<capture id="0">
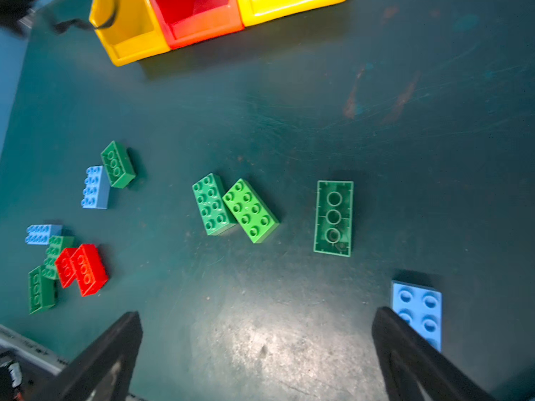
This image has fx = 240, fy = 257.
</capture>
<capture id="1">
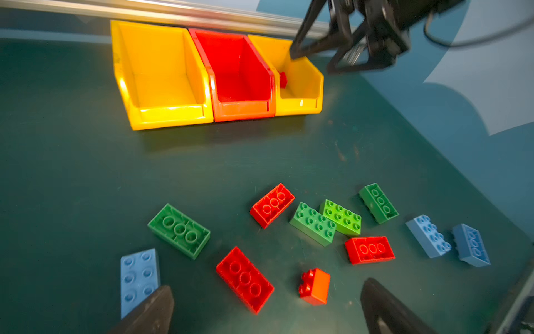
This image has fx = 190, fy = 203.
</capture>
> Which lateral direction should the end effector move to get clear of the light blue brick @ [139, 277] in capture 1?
Right
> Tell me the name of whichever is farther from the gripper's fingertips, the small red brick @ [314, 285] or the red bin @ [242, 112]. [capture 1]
The red bin
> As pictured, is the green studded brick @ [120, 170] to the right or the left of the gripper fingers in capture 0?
Left
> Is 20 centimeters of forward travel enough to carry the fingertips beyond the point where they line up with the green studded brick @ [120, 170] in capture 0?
No
